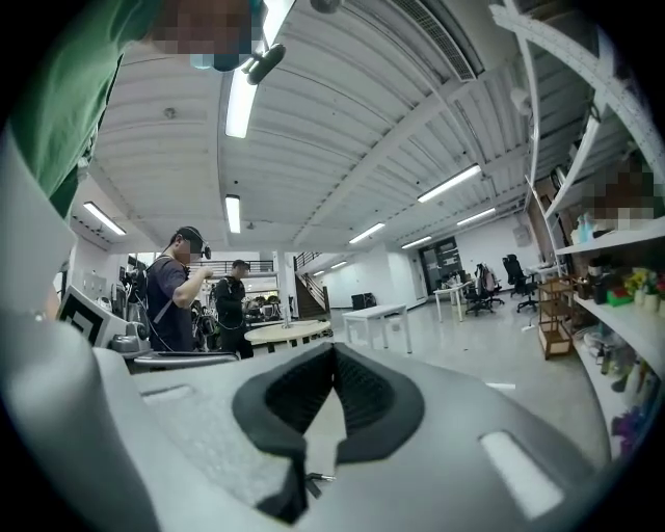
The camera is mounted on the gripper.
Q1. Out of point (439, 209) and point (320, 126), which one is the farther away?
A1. point (439, 209)

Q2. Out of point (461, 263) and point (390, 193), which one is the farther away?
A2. point (461, 263)

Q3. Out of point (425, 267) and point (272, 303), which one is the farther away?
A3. point (425, 267)

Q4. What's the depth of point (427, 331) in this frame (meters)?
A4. 2.80

